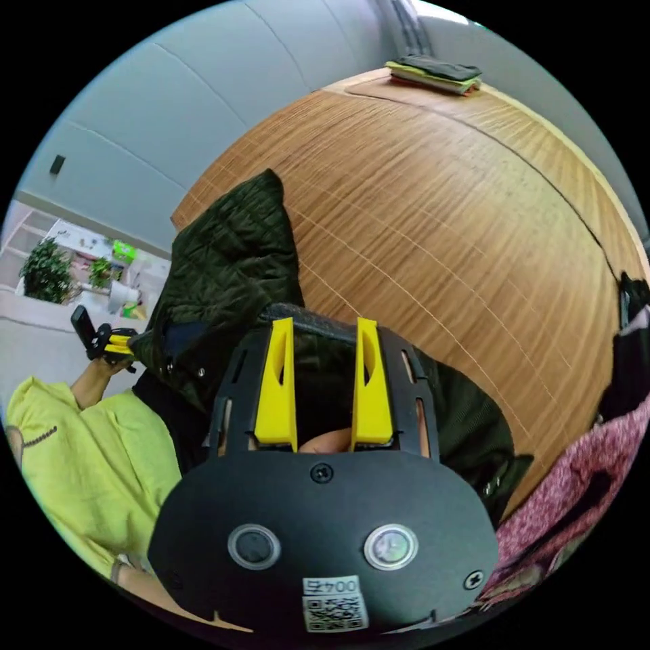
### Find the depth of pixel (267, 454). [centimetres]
4.8 cm.

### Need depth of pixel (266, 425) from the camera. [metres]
0.062 m.

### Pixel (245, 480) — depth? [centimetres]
4.1 cm.

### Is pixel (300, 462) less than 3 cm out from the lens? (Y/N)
N.

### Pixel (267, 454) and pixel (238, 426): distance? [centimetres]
1.9 cm.

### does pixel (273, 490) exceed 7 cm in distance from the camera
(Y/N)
N.

